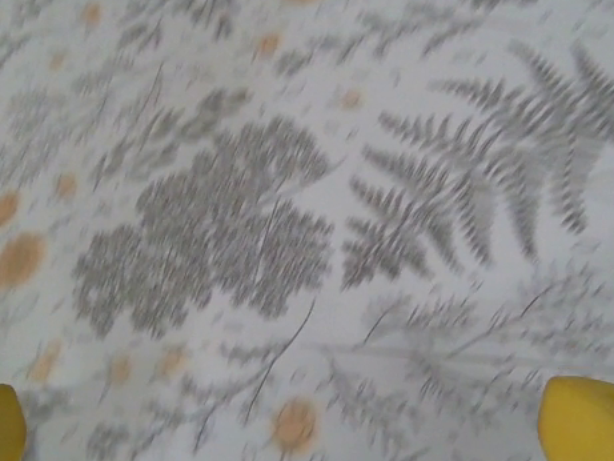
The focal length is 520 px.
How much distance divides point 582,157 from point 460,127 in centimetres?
5.4

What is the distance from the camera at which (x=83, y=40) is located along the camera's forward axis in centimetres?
33.9

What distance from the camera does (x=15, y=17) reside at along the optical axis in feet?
1.200

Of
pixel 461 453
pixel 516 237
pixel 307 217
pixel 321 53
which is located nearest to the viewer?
pixel 461 453

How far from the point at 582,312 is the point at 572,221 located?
0.038m

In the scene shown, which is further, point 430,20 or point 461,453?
point 430,20

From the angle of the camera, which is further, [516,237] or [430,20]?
[430,20]

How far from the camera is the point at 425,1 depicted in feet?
0.922

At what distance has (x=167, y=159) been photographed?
0.951 feet

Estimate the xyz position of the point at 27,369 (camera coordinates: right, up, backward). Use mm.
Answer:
(-149, -74, -269)

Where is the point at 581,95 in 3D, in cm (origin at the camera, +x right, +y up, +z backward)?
(12.6, 6.2, -24.3)

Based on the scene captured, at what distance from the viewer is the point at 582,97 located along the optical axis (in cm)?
24.3

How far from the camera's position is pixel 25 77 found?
0.342 metres

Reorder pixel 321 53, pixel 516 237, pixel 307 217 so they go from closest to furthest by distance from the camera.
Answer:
pixel 516 237 → pixel 307 217 → pixel 321 53

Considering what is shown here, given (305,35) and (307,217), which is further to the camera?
(305,35)

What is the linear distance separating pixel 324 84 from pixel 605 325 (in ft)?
0.566

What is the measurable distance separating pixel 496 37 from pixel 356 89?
0.074 m

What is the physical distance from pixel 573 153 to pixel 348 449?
6.36 inches

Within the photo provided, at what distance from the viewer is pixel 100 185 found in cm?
29.6

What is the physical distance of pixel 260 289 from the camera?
252 mm

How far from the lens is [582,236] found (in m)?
0.224

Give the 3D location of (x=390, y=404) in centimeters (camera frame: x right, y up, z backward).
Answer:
(3.5, -7.2, -22.1)

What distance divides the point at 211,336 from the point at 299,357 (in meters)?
0.045
